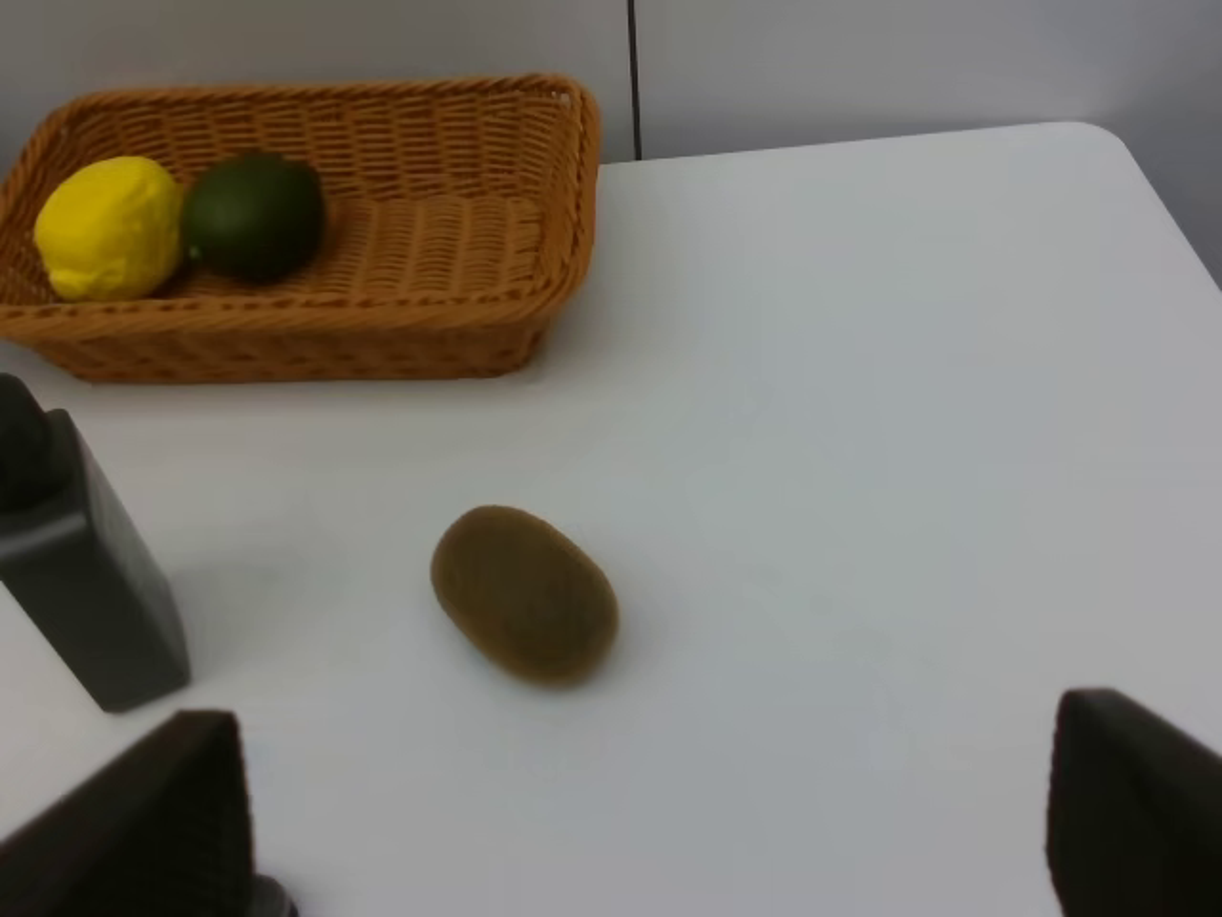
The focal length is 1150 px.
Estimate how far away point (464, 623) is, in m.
0.431
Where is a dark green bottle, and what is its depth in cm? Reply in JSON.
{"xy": [77, 562], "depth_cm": 38.1}
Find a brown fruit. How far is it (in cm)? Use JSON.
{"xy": [526, 595], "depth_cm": 42.6}
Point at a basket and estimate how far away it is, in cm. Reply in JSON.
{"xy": [422, 251], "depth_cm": 64.1}
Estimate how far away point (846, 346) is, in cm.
56.7
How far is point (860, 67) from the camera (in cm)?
69.0
